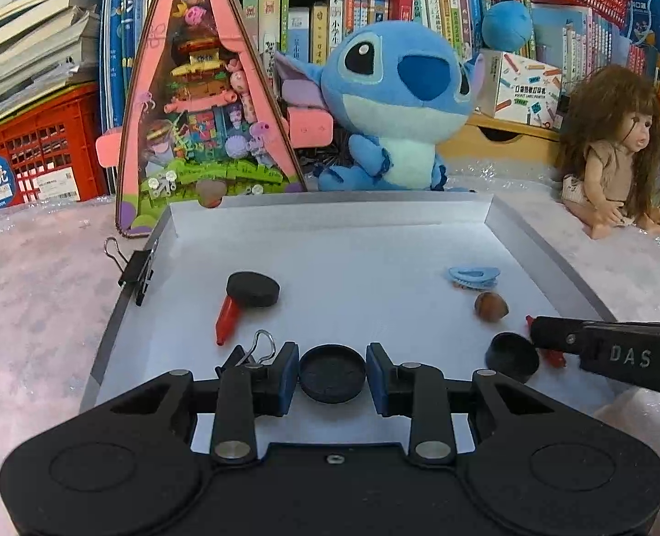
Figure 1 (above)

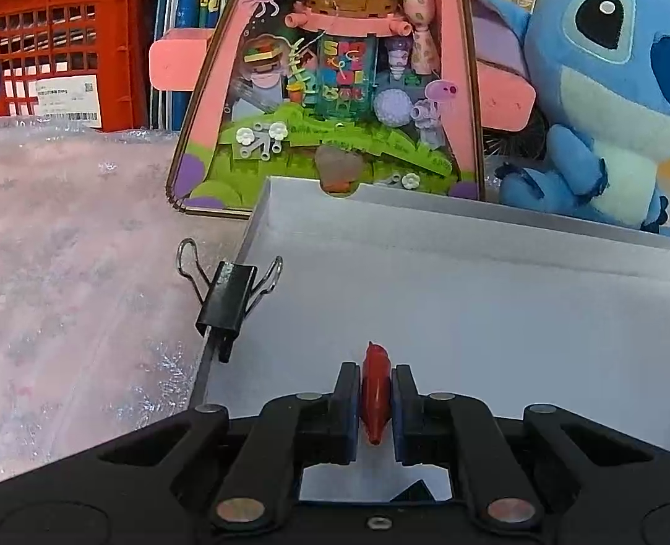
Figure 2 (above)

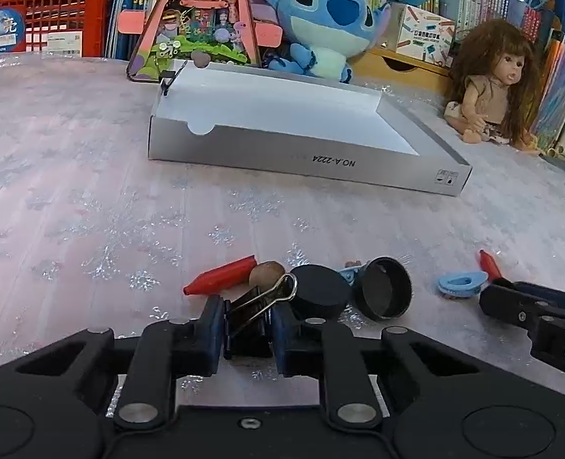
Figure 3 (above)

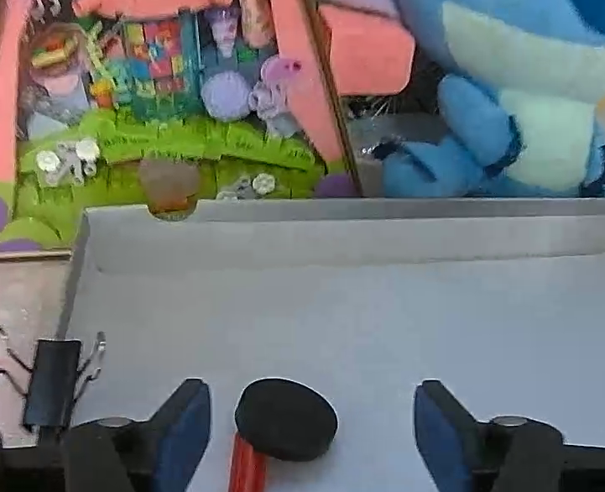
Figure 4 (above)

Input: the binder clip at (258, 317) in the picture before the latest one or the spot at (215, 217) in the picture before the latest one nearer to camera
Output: the binder clip at (258, 317) in the picture before the latest one
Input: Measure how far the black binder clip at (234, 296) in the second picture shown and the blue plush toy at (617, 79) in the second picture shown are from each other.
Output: 21.9 cm
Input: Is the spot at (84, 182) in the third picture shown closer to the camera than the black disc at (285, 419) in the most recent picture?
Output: no
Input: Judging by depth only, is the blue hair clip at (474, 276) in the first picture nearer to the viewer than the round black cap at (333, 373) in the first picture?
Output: no
